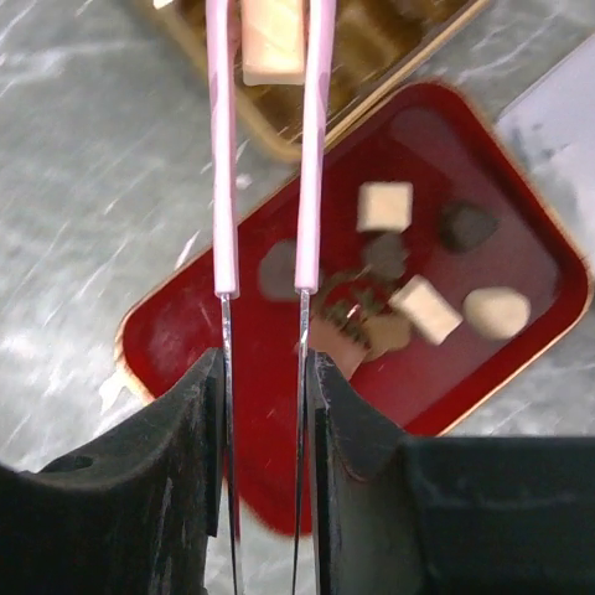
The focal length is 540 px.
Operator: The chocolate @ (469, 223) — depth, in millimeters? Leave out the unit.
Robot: 298
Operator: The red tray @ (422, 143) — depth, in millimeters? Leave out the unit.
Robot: 309
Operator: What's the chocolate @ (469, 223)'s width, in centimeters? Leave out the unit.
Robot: 3.2
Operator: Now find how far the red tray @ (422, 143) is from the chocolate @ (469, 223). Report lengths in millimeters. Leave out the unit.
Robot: 54
